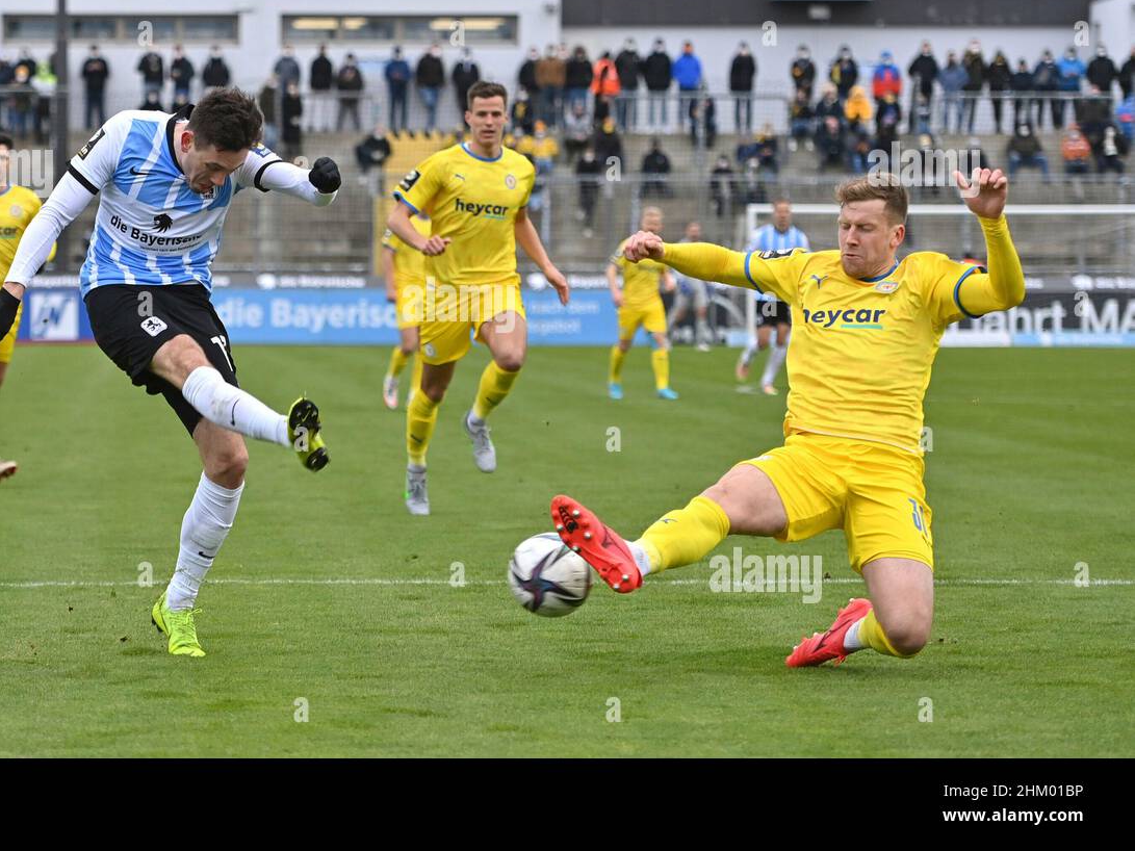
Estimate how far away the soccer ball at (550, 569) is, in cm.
665.6
